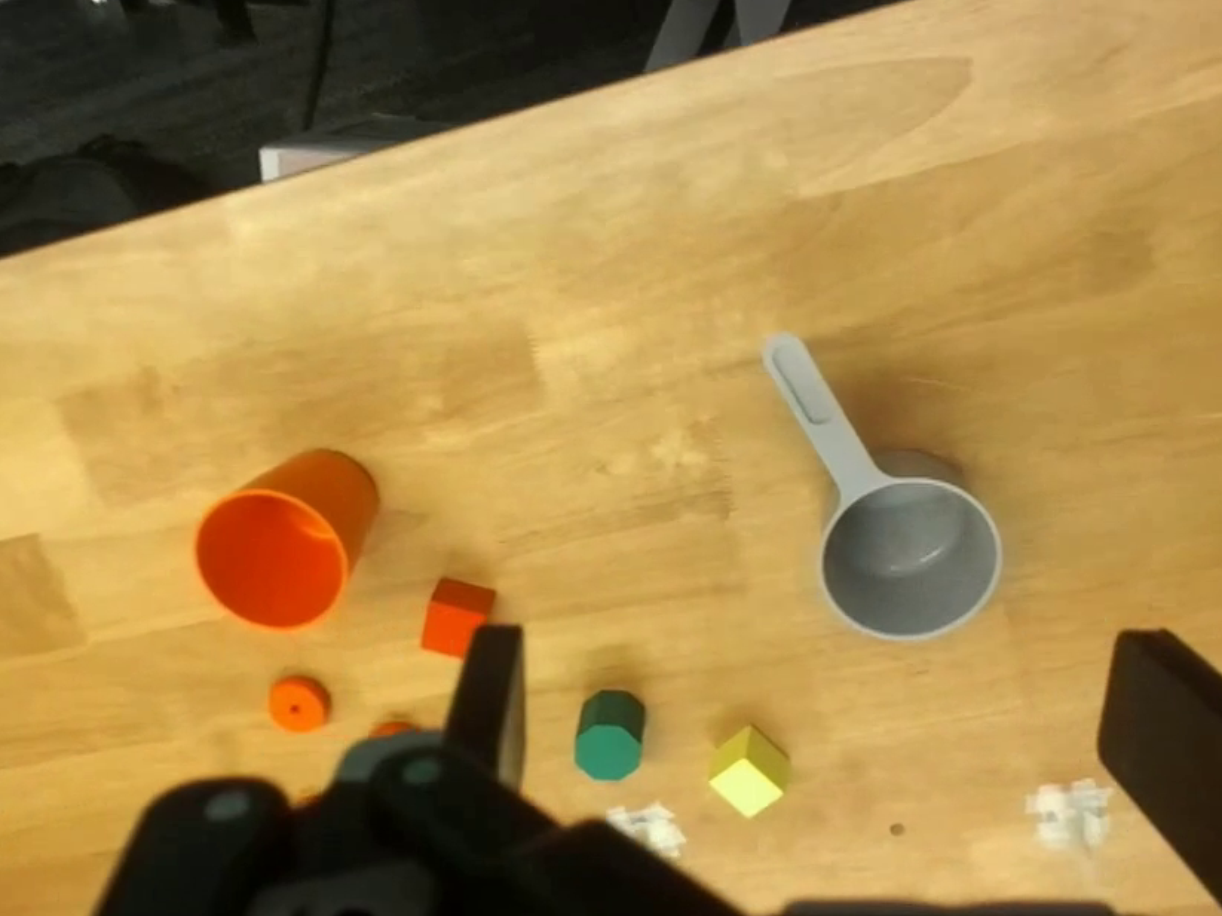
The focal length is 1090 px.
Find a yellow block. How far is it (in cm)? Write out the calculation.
Location: (747, 760)
Endpoints: (722, 746), (779, 798)
Size in pixels = sqrt((779 - 722)^2 + (798 - 746)^2) = 77 px
Physical size: about 4.3 cm
Depth = focal length * physical size / size in pixels = 1090 * 4.3 / 77 = 60.9 cm
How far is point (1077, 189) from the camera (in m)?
0.497
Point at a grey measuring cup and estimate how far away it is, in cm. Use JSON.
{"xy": [912, 542], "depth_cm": 57.4}
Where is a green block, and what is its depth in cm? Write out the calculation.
Location: (609, 743)
Endpoints: (605, 780), (613, 690)
Size in pixels = sqrt((613 - 605)^2 + (780 - 690)^2) = 90 px
Physical size: about 5.1 cm
Depth = focal length * physical size / size in pixels = 1090 * 5.1 / 90 = 61.8 cm
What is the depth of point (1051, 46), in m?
0.473
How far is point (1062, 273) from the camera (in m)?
0.513
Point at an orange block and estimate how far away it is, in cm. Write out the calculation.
Location: (464, 602)
Endpoints: (446, 653), (466, 583)
Size in pixels = sqrt((466 - 446)^2 + (653 - 583)^2) = 73 px
Physical size: about 4.0 cm
Depth = focal length * physical size / size in pixels = 1090 * 4.0 / 73 = 59.7 cm
